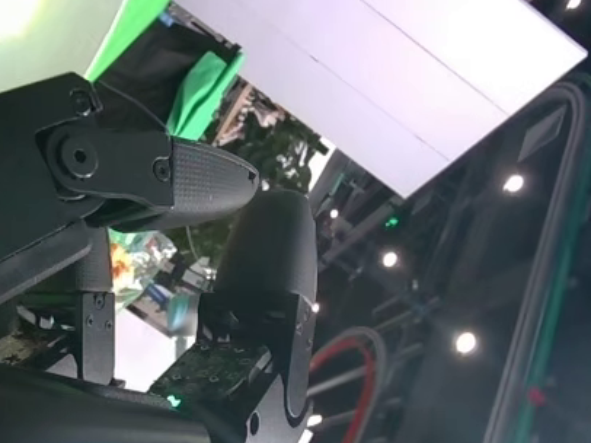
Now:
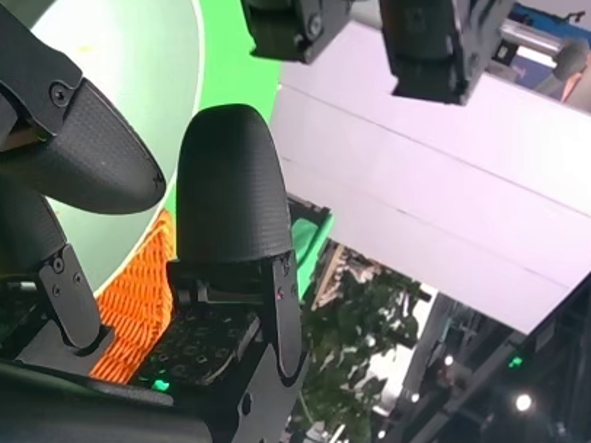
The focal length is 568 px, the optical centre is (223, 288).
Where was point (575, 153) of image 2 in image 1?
[485, 28]
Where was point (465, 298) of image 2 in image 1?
[358, 158]
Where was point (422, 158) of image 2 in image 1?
[344, 5]
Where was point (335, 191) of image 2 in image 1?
[250, 26]
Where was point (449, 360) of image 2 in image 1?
[334, 213]
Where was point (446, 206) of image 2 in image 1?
[357, 61]
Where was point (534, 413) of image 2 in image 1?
[397, 269]
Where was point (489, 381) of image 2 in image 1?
[366, 236]
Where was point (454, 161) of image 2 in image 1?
[374, 14]
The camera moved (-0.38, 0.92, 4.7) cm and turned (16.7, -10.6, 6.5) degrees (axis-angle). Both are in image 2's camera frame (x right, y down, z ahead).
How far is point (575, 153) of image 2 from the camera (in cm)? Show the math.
Same point in image 1: (485, 28)
Lens distortion: small
Without the rotation = (485, 28) rotated by (-16.7, 10.6, -6.5) degrees = (569, 161)
Shift in y = 161 - 153 = 8 px, too small to triangulate
Depth: about 217.2 cm
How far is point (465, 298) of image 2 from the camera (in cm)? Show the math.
Same point in image 1: (358, 158)
Lens distortion: small
Without the rotation = (358, 158) rotated by (-16.7, 10.6, -6.5) degrees = (463, 302)
Shift in y = 302 - 298 = 4 px, too small to triangulate
Depth: about 285.1 cm
